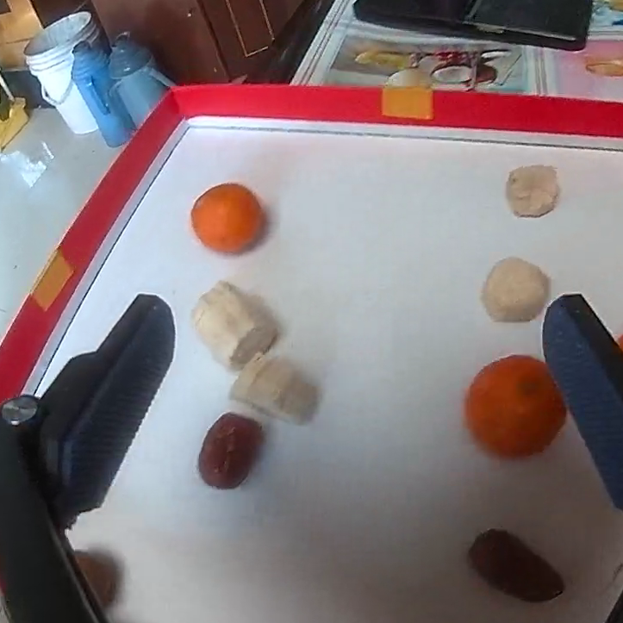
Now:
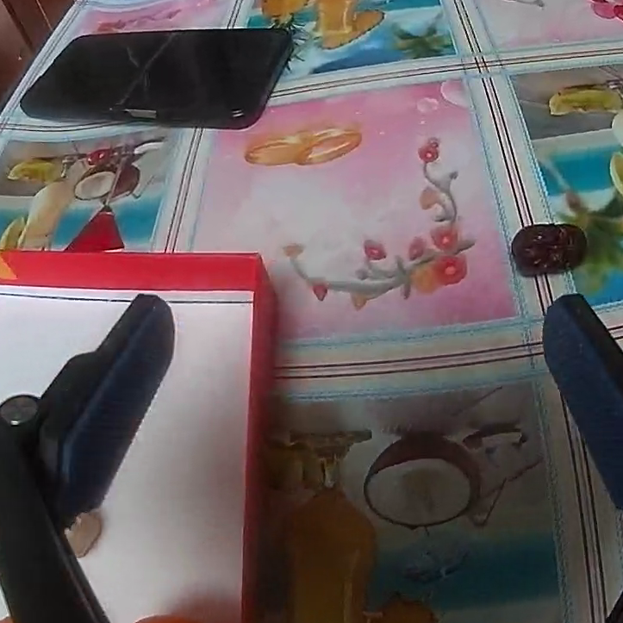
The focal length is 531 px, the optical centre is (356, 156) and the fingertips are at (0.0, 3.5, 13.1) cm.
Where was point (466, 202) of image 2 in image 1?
out of view
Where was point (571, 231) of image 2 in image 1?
out of view
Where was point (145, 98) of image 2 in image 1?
[488, 18]
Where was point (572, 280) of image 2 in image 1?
out of view
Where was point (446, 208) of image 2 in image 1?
out of view
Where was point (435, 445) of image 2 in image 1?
out of view
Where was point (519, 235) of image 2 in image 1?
out of view
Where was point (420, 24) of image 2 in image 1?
out of view
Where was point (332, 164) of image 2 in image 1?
out of view
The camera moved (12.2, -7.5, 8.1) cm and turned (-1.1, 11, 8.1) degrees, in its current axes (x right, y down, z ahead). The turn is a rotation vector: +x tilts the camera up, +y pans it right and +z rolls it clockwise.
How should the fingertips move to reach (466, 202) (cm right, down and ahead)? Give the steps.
Same point in image 1: out of view, so can't triangulate
Depth ≈ 20.4 cm
Right of the camera = (x - centre x) × depth / focal length = (466 - 356) × 20.4 / 531 = 4.2 cm
Down from the camera = (y - centre y) × depth / focal length = (202 - 156) × 20.4 / 531 = 1.8 cm
Offset = (right, down, depth) - fingertips = (4.2, 1.8, 20.4) - (0.0, 3.5, 13.1) = (4.2, -1.7, 7.3) cm
Would closing now pinch that exact spot? no
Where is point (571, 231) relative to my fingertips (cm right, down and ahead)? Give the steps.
Same point in image 1: out of view, so can't triangulate
Depth ≈ 17.1 cm
Right of the camera ≈ 7.4 cm
Down from the camera ≈ 2.6 cm
Offset = (right, down, depth) - fingertips = (7.4, 2.6, 17.1) - (0.0, 3.5, 13.1) = (7.4, -0.9, 4.0) cm
Would closing now pinch that exact spot? no
